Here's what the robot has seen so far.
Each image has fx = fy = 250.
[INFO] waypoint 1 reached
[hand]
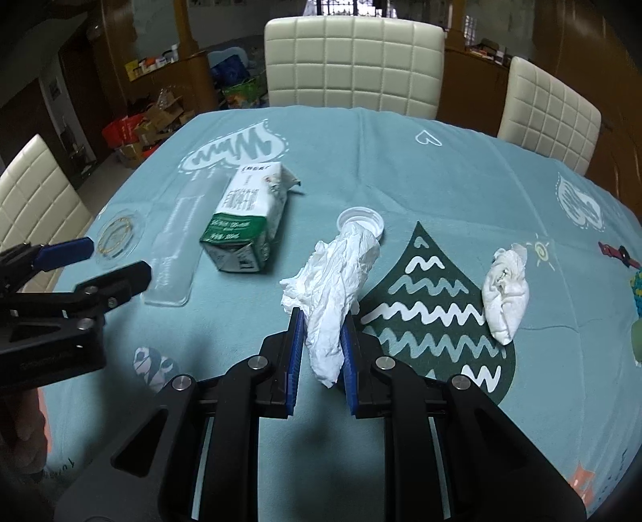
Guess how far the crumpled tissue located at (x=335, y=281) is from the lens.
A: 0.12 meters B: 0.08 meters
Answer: A: 0.12 meters
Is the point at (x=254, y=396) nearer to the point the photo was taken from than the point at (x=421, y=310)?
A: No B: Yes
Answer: B: Yes
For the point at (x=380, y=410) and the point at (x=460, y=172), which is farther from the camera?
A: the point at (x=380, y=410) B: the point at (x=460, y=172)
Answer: B: the point at (x=460, y=172)
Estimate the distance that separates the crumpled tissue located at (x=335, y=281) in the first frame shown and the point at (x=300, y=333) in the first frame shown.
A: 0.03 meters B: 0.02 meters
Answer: A: 0.03 meters
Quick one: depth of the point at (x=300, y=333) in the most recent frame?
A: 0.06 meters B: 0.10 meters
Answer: B: 0.10 meters
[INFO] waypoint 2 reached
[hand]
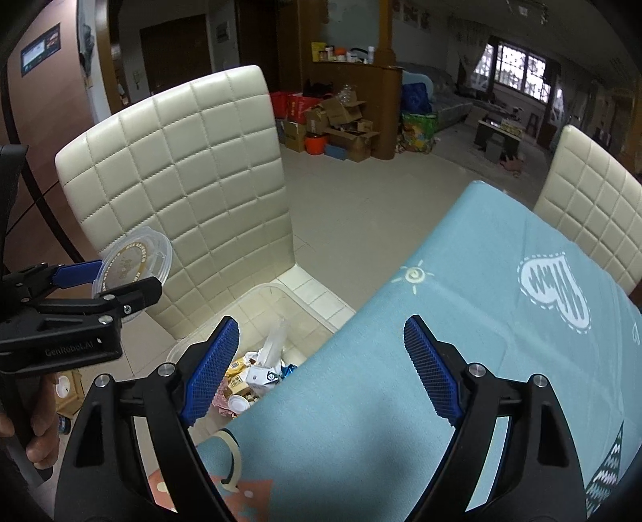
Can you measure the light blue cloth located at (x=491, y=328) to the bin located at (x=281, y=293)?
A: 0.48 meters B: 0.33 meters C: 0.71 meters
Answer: B: 0.33 meters
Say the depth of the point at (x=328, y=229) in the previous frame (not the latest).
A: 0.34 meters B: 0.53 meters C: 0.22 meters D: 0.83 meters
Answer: C: 0.22 meters
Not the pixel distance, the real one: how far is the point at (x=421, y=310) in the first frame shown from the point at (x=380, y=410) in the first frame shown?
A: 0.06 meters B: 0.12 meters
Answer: B: 0.12 meters
